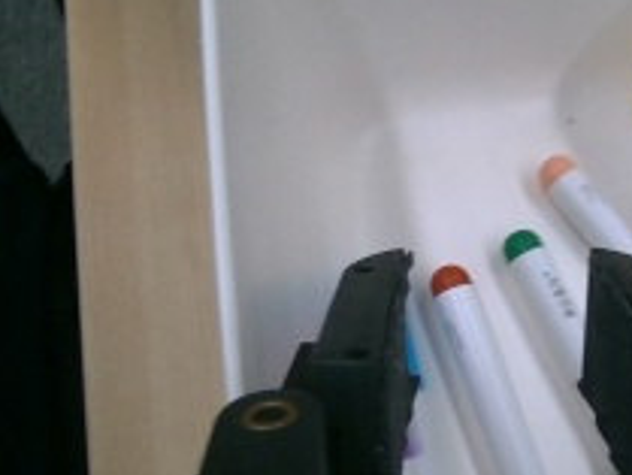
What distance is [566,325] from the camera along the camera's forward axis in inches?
8.56

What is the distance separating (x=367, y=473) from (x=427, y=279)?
0.17 meters

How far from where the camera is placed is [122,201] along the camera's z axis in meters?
0.27

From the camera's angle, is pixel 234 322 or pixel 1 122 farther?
pixel 1 122

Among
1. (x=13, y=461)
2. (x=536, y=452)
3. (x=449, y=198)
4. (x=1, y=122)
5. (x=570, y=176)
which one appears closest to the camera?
(x=536, y=452)

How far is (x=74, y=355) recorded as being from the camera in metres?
0.31

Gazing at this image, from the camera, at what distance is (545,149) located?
25.0cm

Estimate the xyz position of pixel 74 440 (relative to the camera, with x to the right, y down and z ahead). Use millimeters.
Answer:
(-96, 83, 289)

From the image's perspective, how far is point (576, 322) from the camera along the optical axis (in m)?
0.22

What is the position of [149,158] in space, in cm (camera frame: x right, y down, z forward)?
(-6.3, -3.0, 27.4)

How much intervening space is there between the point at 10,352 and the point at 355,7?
21.0 centimetres

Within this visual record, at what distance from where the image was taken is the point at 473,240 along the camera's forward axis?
0.24 m

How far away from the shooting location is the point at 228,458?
0.07 meters

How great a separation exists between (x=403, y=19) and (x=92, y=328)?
0.15 metres

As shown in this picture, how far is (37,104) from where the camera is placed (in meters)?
1.07

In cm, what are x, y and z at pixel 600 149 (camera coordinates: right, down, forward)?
(11.3, -3.5, 24.7)

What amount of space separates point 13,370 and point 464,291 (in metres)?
0.20

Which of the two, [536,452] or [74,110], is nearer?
[536,452]

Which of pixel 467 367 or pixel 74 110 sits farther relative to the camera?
pixel 74 110

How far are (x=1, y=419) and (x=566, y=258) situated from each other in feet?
0.77

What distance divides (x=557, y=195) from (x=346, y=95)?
0.08 meters

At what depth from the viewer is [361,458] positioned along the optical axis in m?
0.08

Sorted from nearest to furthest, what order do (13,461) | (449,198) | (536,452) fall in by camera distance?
(536,452) → (449,198) → (13,461)
